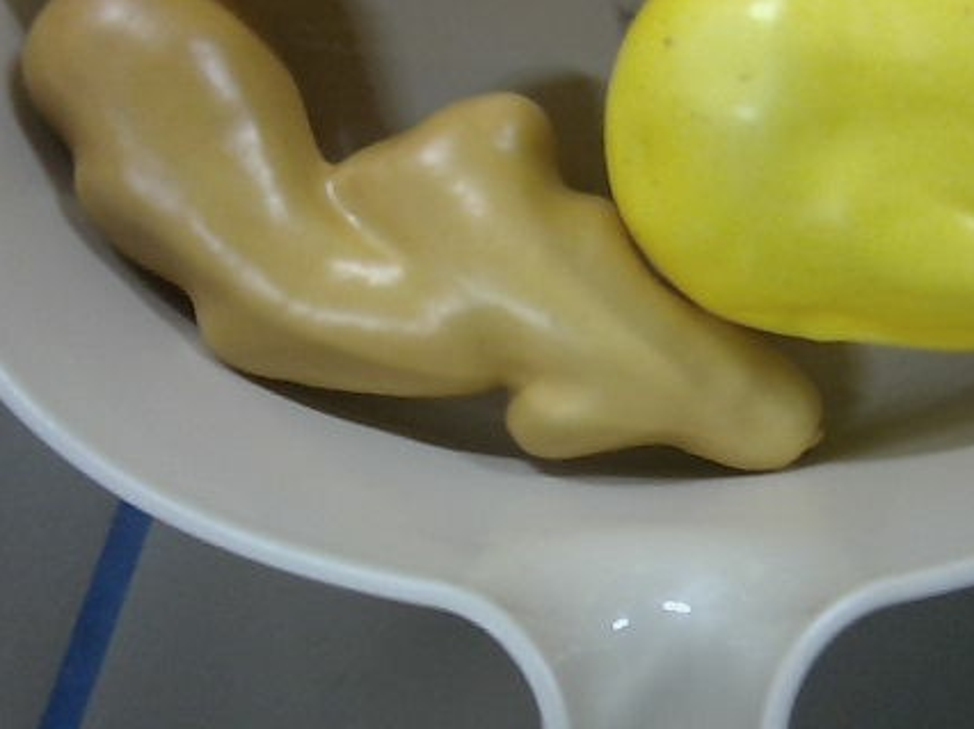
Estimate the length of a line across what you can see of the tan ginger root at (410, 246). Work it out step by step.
Physical size ≈ 13.4 cm
Endpoints: (30, 91), (820, 413)
Size in the image = √((820 - 30)² + (413 - 91)²) = 853 px
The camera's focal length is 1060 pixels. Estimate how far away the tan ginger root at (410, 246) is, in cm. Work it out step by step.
Distance = focal length · physical size / size in the image = 1060 · 13.4 / 853 = 16.7 cm
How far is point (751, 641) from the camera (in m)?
0.14
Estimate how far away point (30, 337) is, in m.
0.15
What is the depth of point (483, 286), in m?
0.16
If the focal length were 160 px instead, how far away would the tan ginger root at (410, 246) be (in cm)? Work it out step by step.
Distance = focal length · physical size / size in the image = 160 · 13.4 / 853 = 2.5 cm
